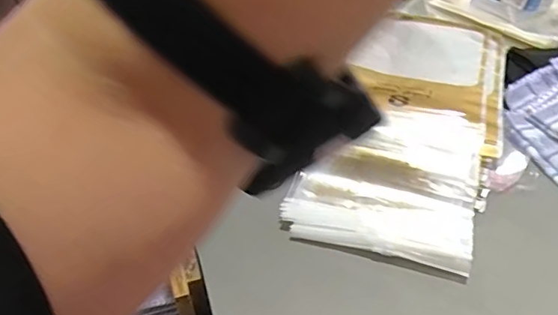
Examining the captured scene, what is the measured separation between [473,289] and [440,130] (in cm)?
22.0

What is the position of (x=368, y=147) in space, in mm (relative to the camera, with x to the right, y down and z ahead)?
(118, -13, 634)

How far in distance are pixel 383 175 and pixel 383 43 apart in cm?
33.0

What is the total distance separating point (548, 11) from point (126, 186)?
1.035 metres

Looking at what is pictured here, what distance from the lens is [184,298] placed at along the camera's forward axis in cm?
52.8

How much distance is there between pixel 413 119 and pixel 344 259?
24.1cm

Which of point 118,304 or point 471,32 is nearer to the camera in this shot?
point 118,304

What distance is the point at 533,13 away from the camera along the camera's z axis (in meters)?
0.905

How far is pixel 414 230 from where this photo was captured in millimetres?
550

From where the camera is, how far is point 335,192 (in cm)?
62.2

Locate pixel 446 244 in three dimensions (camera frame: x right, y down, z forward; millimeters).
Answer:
(186, 96, 533)

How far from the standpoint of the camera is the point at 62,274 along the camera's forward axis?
0.134m

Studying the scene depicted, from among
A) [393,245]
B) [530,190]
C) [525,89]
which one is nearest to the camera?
[393,245]

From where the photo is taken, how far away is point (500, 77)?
772 mm

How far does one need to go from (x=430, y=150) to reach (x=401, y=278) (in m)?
0.182

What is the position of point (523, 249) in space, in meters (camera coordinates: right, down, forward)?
(0.285, 0.107, 0.562)

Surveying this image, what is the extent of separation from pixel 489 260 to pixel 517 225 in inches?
2.53

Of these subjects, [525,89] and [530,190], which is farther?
[525,89]

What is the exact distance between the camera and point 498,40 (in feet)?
2.828

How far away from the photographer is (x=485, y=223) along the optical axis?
0.583m

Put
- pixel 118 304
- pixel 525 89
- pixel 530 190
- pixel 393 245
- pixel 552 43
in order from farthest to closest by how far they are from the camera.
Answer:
pixel 552 43, pixel 525 89, pixel 530 190, pixel 393 245, pixel 118 304

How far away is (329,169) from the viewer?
635 millimetres

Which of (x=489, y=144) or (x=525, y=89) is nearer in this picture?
(x=489, y=144)
